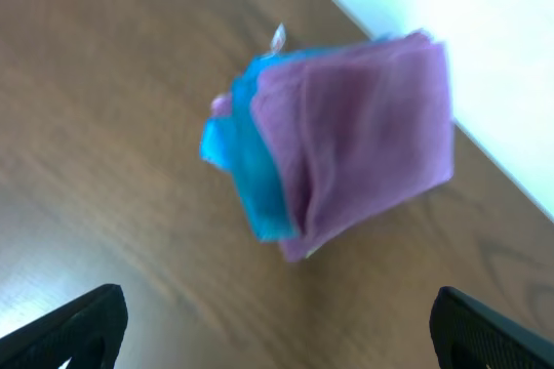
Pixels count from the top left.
Input: With respect to the gripper, is the blue cloth at pixel (252, 179) located on the left or on the right?
[A] left
[B] right
Output: [A]
Input: Tell me whether the jaws would still fall short of the purple cloth at pixel (365, 123) once pushed 23 centimetres along their axis.
[A] Yes
[B] No
Output: [B]
Input: Alignment to the purple cloth at pixel (365, 123), two components please: lateral and vertical.
[A] 6.3 centimetres to the left, then 1.0 centimetres up
[B] 6.3 centimetres to the right, then 1.0 centimetres up
Output: [B]
